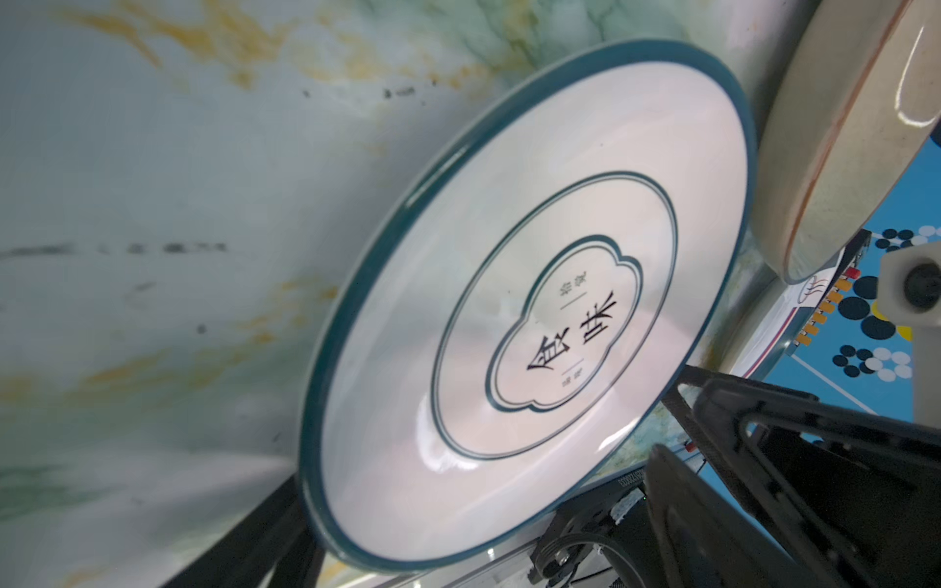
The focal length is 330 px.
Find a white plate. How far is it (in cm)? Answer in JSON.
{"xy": [521, 313], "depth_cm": 10.9}
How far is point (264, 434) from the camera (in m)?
0.08
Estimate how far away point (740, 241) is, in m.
0.15
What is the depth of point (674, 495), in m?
0.08
